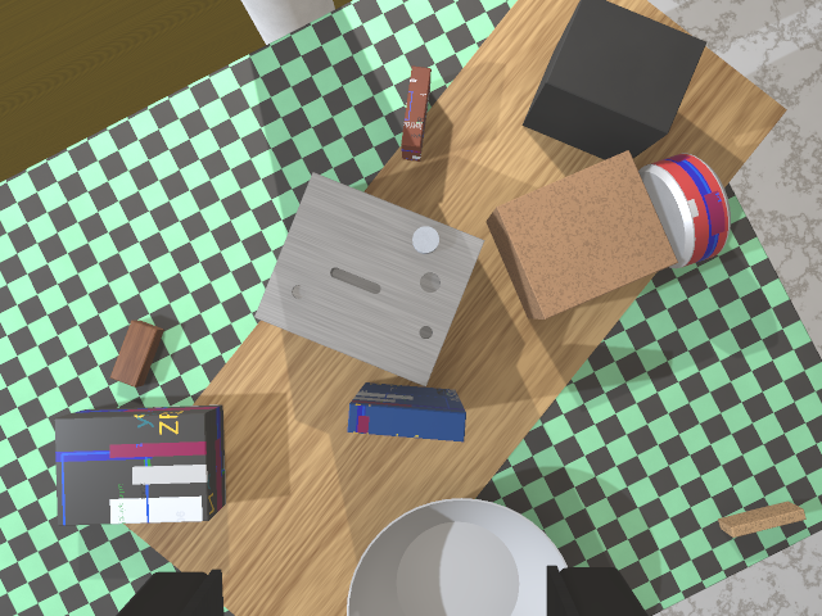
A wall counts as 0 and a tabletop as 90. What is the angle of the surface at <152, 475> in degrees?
90 deg

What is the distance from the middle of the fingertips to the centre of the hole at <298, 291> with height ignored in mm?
114mm

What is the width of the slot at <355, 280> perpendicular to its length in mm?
8mm

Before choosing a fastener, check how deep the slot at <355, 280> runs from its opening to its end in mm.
10mm

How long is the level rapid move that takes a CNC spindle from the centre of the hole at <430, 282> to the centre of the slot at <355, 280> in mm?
55mm

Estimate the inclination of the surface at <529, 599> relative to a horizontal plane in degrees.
46 deg

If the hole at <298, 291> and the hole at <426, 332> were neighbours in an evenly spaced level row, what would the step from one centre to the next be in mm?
99mm

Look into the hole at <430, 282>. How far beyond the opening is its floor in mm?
5mm

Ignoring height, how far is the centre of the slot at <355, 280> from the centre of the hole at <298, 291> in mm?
43mm

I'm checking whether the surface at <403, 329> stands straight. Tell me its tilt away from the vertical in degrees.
90 deg

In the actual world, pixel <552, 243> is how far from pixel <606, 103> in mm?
104mm

